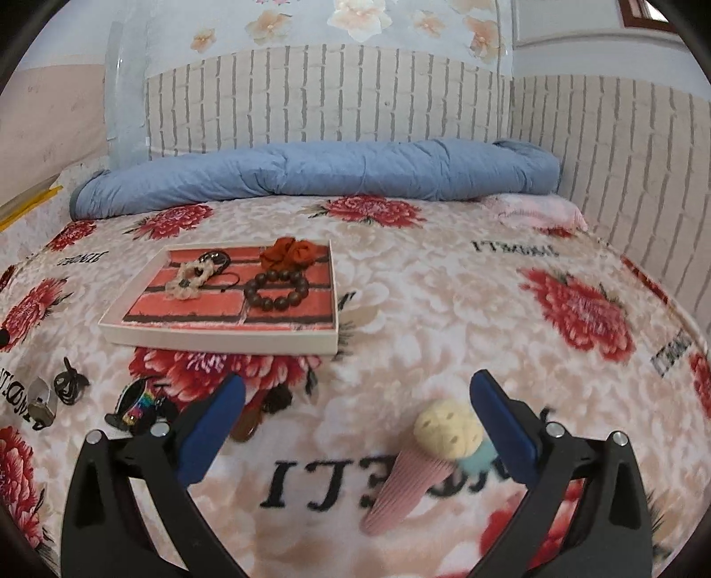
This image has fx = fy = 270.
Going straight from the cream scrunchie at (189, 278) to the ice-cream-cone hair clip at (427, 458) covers 16.1 inches.
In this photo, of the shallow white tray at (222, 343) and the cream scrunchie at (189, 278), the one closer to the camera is the shallow white tray.
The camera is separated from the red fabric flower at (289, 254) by 15.8 inches.
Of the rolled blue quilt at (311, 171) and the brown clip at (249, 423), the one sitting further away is the rolled blue quilt.
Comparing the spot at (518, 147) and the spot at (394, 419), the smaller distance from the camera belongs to the spot at (394, 419).
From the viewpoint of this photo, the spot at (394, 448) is 8.2 inches away.
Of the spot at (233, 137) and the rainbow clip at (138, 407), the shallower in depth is the rainbow clip at (138, 407).
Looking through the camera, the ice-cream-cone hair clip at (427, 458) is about 6.9 inches away.
